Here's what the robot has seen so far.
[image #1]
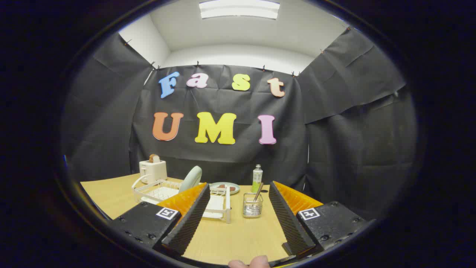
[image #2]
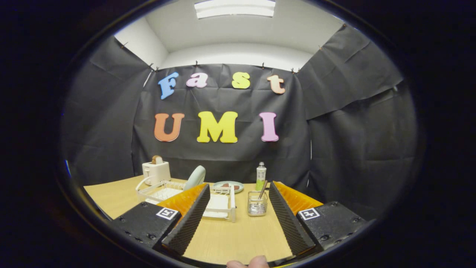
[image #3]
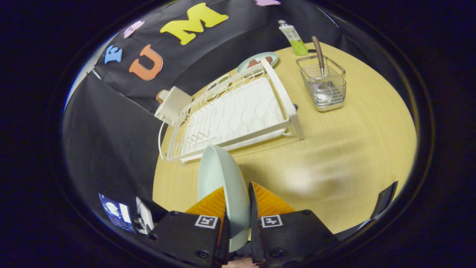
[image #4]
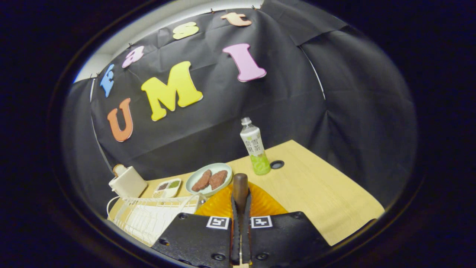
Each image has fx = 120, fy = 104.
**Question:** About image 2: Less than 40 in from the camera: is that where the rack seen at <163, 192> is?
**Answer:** Yes.

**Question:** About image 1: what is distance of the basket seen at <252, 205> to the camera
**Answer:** Around 14.9 in.

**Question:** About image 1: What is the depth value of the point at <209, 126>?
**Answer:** I'd say 40.4 in.

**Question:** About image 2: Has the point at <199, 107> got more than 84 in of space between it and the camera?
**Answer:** No.

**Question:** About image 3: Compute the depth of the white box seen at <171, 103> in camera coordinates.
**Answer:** Looks like 19.1 in.

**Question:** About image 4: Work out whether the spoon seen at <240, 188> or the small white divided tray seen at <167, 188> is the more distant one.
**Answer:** The small white divided tray is more distant.

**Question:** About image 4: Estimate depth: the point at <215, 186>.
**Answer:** That's 14.5 in.

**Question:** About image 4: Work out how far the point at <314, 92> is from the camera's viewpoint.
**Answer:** Looks like 23.4 in.

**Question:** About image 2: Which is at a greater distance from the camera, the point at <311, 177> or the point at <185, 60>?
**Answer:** The point at <185, 60> is more distant.

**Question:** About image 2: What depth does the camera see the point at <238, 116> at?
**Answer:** I'd estimate 42.3 in.

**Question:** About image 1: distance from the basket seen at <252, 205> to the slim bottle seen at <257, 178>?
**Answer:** The distance is about 12.0 in.

